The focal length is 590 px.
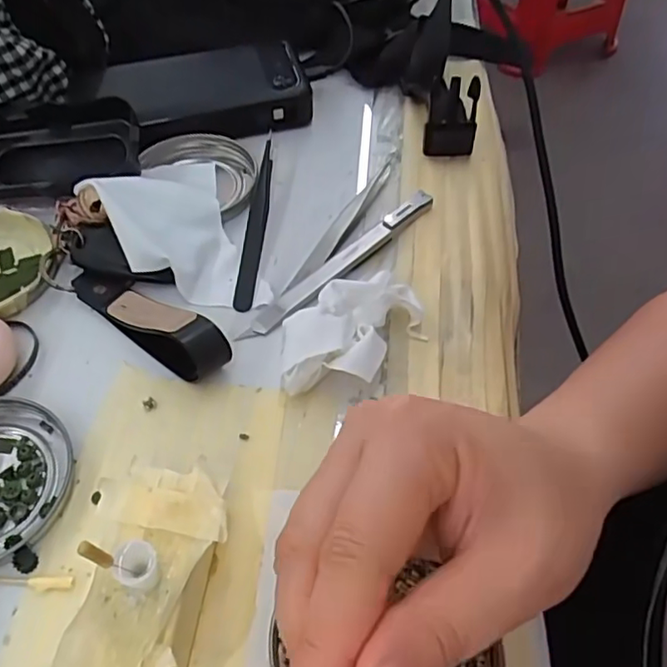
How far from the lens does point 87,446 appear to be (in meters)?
0.257

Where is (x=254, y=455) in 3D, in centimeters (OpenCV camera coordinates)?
(-3.6, 5.5, 25.9)

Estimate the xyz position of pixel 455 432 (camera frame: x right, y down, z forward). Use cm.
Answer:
(3.3, 2.7, 16.3)

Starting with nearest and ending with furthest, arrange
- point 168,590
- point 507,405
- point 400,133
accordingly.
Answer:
point 168,590 < point 507,405 < point 400,133

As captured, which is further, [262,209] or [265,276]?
[262,209]

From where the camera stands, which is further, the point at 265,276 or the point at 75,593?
the point at 265,276

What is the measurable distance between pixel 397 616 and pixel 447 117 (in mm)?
305

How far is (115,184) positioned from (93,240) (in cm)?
3.7

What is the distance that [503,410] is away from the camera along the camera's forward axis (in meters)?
0.278

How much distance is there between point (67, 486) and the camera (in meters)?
0.245

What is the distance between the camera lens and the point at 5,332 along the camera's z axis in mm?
279

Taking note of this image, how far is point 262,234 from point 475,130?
0.141 m

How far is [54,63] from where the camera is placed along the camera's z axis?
39.0 centimetres

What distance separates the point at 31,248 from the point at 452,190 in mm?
248

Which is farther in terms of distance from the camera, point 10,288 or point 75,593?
point 10,288

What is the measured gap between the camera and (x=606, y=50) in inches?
80.41

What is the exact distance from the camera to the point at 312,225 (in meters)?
0.358

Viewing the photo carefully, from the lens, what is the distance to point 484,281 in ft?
1.048

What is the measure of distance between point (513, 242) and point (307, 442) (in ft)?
0.590

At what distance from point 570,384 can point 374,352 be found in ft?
0.295

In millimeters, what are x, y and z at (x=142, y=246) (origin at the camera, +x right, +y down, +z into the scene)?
(-99, -45, 304)

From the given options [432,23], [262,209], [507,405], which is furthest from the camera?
[432,23]

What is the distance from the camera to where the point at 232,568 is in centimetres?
22.6
